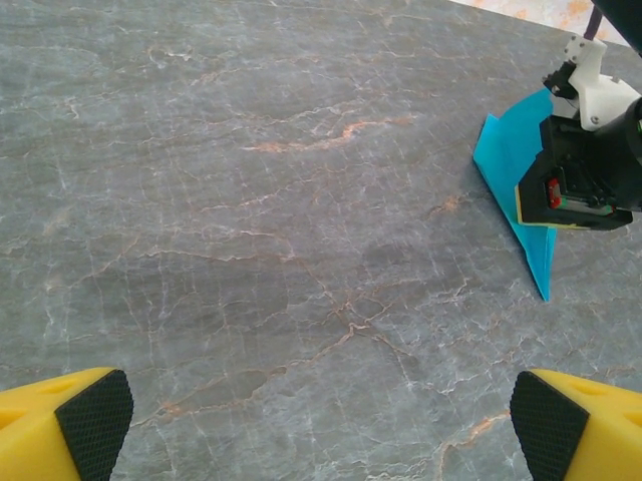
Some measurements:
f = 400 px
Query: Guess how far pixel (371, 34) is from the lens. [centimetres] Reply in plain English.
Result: Pixel (371, 34) lies at roughly 44.7 centimetres from the camera.
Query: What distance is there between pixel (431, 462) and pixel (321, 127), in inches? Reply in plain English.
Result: The vector from pixel (431, 462) to pixel (321, 127) has a length of 10.8 inches.
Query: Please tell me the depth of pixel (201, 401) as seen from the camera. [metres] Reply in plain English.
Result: Seen from the camera, pixel (201, 401) lies at a depth of 0.228 metres.
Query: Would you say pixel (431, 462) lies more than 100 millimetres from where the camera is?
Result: yes
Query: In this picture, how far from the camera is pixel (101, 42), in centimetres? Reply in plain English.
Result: The estimated depth of pixel (101, 42) from the camera is 34.5 centimetres.
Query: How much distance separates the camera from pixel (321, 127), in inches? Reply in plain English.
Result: Pixel (321, 127) sits 14.0 inches from the camera.
